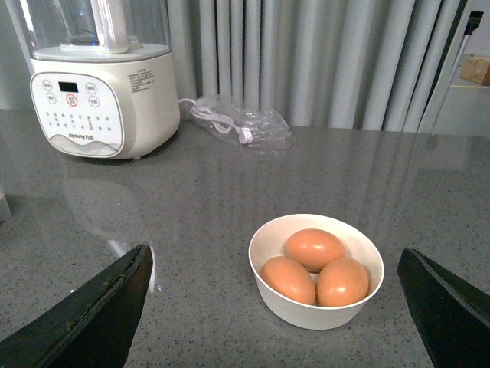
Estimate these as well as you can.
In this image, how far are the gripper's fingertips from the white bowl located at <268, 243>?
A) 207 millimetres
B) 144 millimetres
A
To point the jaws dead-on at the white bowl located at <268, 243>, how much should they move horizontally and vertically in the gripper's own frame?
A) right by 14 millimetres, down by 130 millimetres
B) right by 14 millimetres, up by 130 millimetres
A
